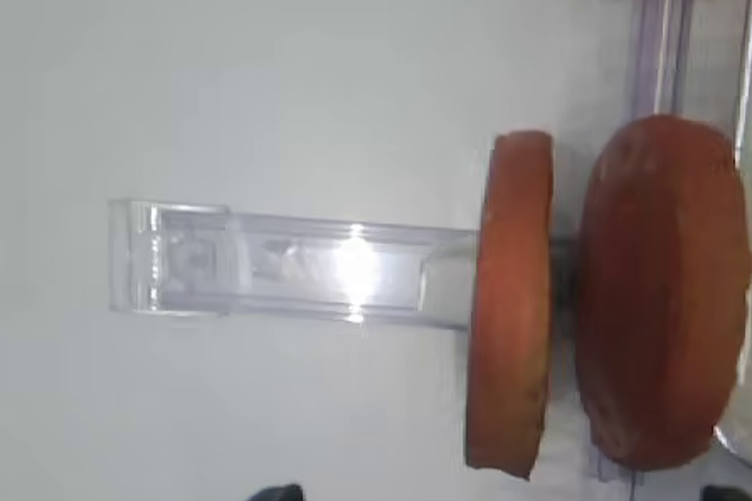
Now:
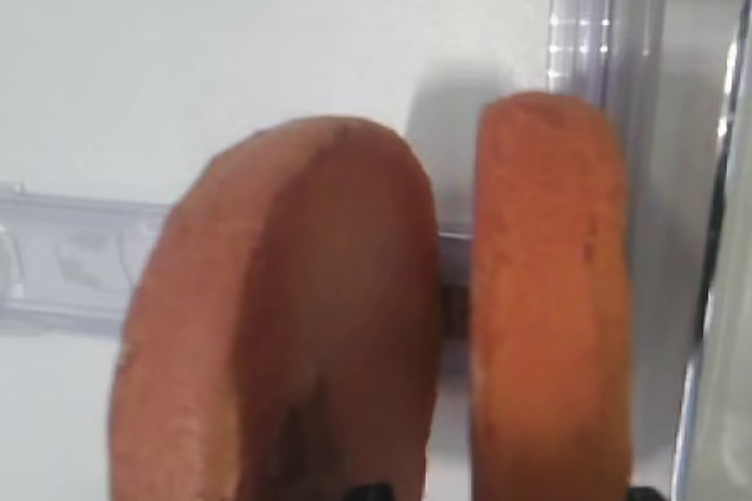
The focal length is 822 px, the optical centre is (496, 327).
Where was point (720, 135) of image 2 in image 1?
hidden
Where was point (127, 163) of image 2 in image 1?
[315, 190]
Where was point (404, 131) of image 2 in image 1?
hidden
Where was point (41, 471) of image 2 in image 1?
[199, 434]
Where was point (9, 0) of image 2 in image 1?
[243, 79]
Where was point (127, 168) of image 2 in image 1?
[314, 194]
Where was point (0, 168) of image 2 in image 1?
[214, 194]
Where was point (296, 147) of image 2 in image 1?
[536, 135]
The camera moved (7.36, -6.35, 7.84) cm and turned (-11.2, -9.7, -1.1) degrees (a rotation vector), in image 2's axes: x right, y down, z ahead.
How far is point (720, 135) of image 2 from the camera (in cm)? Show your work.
In image 1: hidden, so can't triangulate
Depth by eye ≈ 16.5 cm
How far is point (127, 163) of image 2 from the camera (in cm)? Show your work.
In image 1: (315, 190)
Lens distortion: small
Corrected for the turn = (315, 190) rotated by (11.2, 9.7, 1.1) degrees = (456, 20)
Parallax in x = 456 − 127 = 329 px
Pixels from centre = 456 − 496 = -40 px
Depth = (focal length × move right − pixels from centre × move ahead) ÷ parallax = (822 × 7.36 − (-40) × 7.84) ÷ 329 = (6049.92 − (-313.6)) ÷ 329 = 6363.52 ÷ 329 = 19.3 cm
